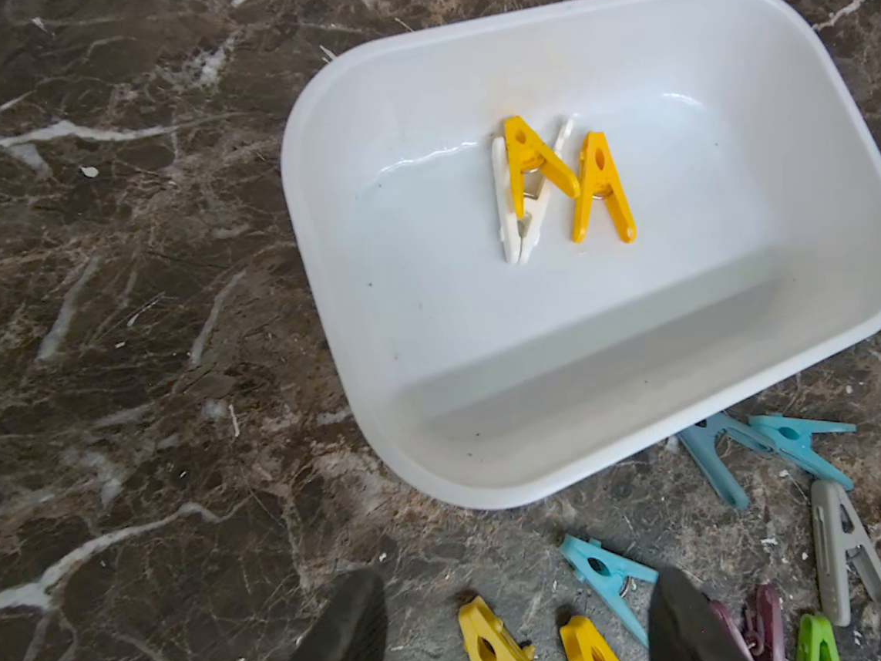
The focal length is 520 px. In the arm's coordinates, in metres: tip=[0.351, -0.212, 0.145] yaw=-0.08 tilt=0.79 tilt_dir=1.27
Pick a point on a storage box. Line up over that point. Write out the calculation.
Storage box: pixel (581, 389)
Going straight down, the gripper lands at: (446, 530)
Offset right in the picture: about 0.060 m
Offset up in the picture: about 0.057 m
Picture right, in the arm's axes = (cos(yaw), sin(yaw)) = (cos(-0.08), sin(-0.08)) = (0.997, -0.080)
Picture up, in the arm's axes = (-sin(yaw), cos(yaw)) = (0.080, 0.997)
Move = offset right * picture right + offset up * picture up = 0.060 * (0.997, -0.080) + 0.057 * (0.080, 0.997) = (0.064, 0.052) m
Goal = tip + move = (0.351, -0.212) + (0.064, 0.052) = (0.415, -0.160) m
Length of the move = sqrt(0.064^2 + 0.052^2) = 0.082 m
Already lined up (within 0.02 m)? 0.082 >= 0.02, so no
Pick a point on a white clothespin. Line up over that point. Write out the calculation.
White clothespin: pixel (512, 248)
Going straight down, the gripper lands at: (446, 530)
Offset right in the picture: about 0.024 m
Offset up in the picture: about 0.115 m
Picture right, in the arm's axes = (cos(yaw), sin(yaw)) = (cos(-0.08), sin(-0.08)) = (0.997, -0.080)
Picture up, in the arm's axes = (-sin(yaw), cos(yaw)) = (0.080, 0.997)
Move = offset right * picture right + offset up * picture up = 0.024 * (0.997, -0.080) + 0.115 * (0.080, 0.997) = (0.033, 0.113) m
Goal = tip + move = (0.351, -0.212) + (0.033, 0.113) = (0.384, -0.099) m
Length of the move = sqrt(0.033^2 + 0.113^2) = 0.118 m
Already lined up (within 0.02 m)? 0.118 >= 0.02, so no
